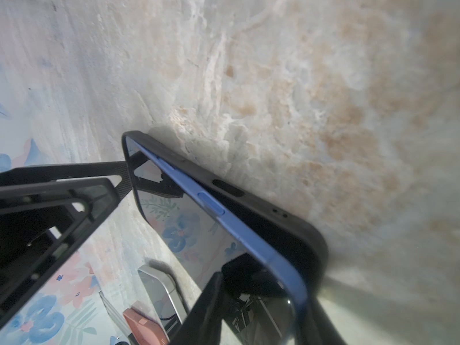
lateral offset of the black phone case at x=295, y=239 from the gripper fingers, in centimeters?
right 1.6
